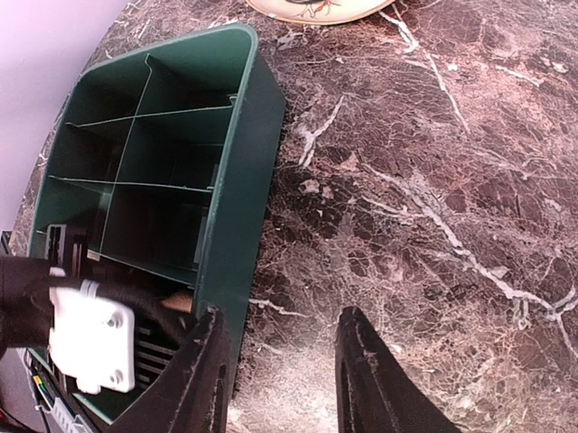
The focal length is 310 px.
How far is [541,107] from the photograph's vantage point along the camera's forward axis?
0.178 m

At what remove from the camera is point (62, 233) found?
144mm

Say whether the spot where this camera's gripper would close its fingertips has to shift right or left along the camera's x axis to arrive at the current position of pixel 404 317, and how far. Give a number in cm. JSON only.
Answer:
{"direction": "right", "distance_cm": 8.5}

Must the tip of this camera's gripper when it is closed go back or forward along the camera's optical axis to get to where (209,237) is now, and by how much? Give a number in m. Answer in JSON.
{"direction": "forward", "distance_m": 0.084}

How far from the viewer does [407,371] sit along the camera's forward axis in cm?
18.6

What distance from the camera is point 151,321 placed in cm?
10.9

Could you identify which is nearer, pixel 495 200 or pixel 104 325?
pixel 104 325

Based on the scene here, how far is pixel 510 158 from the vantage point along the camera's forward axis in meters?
0.184

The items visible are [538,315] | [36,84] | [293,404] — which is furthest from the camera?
[36,84]

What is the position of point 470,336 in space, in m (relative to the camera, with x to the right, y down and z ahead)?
(0.131, 0.082, 0.175)

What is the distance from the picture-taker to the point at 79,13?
1.333 ft

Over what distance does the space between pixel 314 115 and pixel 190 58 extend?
118 mm

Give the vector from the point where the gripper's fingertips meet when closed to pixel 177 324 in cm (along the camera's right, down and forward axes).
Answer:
(-4.0, 1.1, 2.9)

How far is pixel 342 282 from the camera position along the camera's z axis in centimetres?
21.6

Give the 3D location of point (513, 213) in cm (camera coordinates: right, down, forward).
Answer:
(16.7, -0.3, 17.8)

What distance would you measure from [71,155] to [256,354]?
275 mm

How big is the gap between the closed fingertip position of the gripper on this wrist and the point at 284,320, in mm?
153

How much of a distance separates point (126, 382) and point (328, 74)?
0.265m

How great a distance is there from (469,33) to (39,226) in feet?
1.509

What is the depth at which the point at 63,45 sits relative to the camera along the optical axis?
414mm

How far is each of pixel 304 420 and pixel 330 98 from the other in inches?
10.31

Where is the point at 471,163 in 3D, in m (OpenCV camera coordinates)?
(0.141, -0.039, 0.195)

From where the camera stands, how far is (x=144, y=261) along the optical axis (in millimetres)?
251

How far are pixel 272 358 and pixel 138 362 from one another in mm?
137

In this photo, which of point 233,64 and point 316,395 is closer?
point 316,395

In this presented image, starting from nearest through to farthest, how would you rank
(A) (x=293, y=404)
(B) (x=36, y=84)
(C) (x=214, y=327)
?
(C) (x=214, y=327)
(A) (x=293, y=404)
(B) (x=36, y=84)
